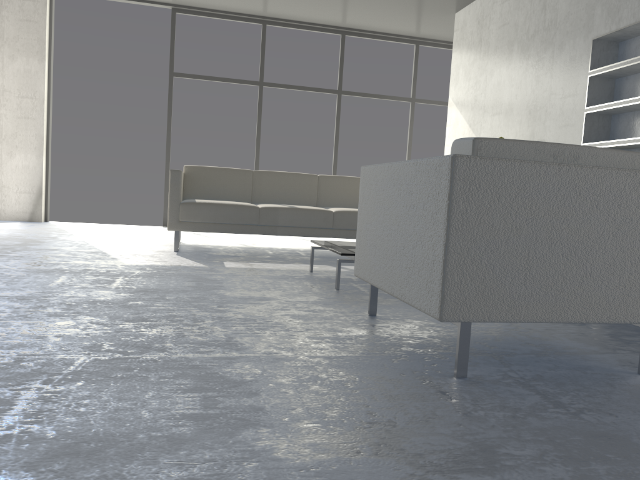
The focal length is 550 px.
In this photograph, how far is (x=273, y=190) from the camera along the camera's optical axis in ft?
15.5

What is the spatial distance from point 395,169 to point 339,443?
997 mm

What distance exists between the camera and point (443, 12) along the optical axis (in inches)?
233

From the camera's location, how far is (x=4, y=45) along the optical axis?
5.75 m

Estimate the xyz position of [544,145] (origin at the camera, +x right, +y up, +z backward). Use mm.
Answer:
(625, 262, -1543)

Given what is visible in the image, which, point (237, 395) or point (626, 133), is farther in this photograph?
point (626, 133)

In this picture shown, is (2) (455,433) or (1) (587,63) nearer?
(2) (455,433)

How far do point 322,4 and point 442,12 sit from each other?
129 centimetres

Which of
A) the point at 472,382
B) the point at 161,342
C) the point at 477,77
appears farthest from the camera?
the point at 477,77

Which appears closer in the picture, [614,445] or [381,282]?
[614,445]

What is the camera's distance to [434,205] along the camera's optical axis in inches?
59.4

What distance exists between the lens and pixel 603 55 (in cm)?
387

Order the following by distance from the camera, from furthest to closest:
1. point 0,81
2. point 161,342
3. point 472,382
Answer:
point 0,81 → point 161,342 → point 472,382

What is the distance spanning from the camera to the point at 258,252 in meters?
4.34

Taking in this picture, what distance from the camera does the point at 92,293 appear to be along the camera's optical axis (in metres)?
2.32

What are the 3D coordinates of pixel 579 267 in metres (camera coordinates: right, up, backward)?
(0.71, -0.07, -1.53)

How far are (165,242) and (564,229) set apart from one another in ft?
12.1

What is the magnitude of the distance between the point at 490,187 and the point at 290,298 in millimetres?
1257

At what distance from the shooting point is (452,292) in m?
1.45

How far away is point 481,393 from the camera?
1.38 meters

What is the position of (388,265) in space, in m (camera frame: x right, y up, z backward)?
(0.23, -0.09, -1.83)

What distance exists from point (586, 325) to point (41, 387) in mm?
2019

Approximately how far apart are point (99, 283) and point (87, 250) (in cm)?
135
